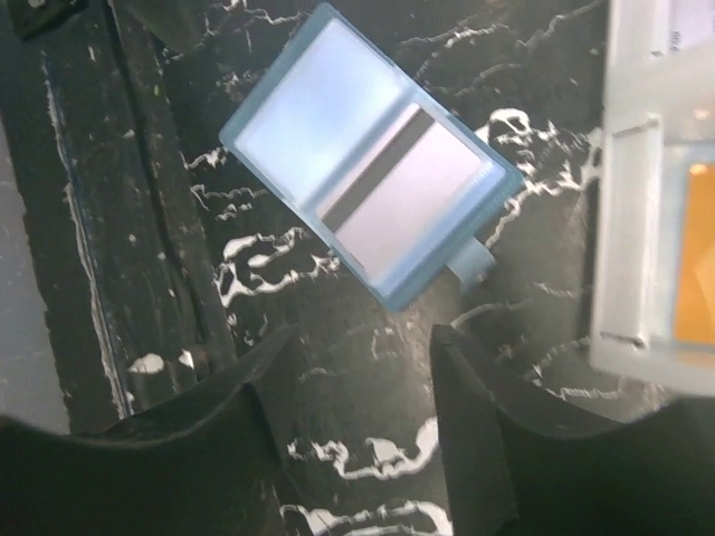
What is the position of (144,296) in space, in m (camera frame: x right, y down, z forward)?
(-0.151, 0.020, 0.347)

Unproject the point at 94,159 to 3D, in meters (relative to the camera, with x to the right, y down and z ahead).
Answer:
(-0.197, -0.082, 0.368)

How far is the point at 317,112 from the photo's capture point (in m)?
0.285

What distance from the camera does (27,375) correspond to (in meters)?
0.379

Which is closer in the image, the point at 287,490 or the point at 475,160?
the point at 475,160

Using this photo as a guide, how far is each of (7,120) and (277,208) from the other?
0.264 metres

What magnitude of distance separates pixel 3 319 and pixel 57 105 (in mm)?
175

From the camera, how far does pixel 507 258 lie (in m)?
0.259

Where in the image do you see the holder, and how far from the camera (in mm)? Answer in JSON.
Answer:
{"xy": [366, 179], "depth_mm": 278}

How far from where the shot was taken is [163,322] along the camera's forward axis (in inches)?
13.43

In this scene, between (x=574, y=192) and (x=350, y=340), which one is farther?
(x=350, y=340)

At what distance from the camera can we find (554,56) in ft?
0.837

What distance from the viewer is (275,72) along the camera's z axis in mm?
290

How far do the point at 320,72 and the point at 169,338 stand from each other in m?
0.204

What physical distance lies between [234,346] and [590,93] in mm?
256

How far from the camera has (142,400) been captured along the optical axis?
34.3 centimetres

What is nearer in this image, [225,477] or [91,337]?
[225,477]

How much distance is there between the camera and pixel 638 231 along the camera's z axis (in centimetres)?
20.0
